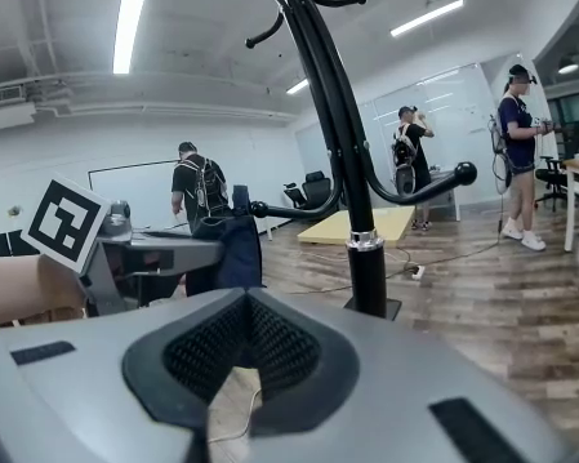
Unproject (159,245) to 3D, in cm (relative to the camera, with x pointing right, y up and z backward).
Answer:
(-11.3, -1.6, -14.9)

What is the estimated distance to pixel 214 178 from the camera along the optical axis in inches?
65.93

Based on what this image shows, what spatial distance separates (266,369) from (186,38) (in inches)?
154.84

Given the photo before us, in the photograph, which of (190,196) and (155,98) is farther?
(155,98)

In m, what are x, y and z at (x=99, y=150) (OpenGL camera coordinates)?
(-3.041, 1.225, -2.034)

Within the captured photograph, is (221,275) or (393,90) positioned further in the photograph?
(393,90)

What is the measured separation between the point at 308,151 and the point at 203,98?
2932 millimetres

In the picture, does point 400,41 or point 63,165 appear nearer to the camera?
point 63,165

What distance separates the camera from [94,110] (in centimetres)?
164.4

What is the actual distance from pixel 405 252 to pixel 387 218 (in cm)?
135.1

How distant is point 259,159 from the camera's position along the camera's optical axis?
4.30 metres

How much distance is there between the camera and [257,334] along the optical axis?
10.4 centimetres

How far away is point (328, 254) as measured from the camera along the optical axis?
275.7 centimetres

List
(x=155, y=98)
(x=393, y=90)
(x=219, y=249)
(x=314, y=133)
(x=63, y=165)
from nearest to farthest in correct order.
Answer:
1. (x=219, y=249)
2. (x=63, y=165)
3. (x=155, y=98)
4. (x=393, y=90)
5. (x=314, y=133)

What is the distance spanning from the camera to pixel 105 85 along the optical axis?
65.84 inches

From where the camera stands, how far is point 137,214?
1950mm

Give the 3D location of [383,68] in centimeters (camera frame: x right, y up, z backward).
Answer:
(201.6, 299.0, -293.7)

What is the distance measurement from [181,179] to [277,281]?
60.94 inches

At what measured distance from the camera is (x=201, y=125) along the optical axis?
10.795 feet

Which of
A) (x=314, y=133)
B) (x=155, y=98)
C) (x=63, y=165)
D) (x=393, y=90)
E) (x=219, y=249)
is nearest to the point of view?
(x=219, y=249)

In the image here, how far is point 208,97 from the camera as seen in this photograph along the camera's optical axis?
3.05 m

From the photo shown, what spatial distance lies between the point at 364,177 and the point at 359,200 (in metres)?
0.03

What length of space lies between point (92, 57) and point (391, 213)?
4.09 metres
